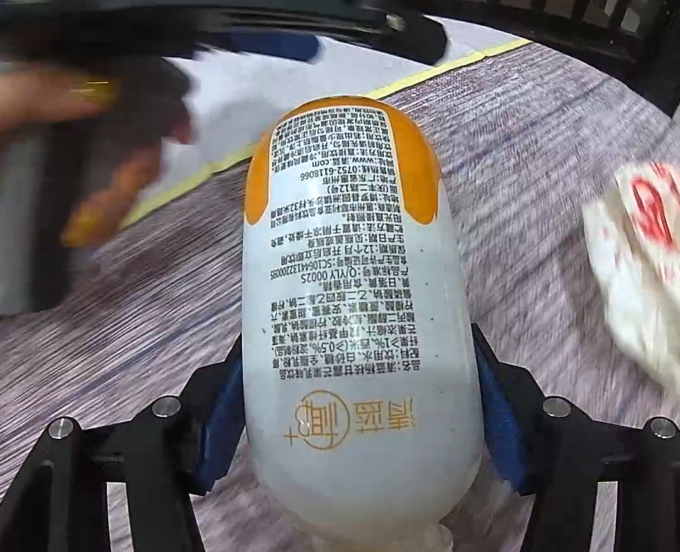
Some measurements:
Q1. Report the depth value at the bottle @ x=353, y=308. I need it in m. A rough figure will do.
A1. 0.08 m

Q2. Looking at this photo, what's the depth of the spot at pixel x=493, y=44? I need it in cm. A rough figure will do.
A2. 29 cm

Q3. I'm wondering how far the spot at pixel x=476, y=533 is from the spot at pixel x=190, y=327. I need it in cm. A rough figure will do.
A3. 15 cm

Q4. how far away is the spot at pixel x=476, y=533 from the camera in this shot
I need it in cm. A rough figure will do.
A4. 12 cm

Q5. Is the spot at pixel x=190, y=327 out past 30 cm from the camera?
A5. no

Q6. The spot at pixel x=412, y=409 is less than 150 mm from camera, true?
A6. yes

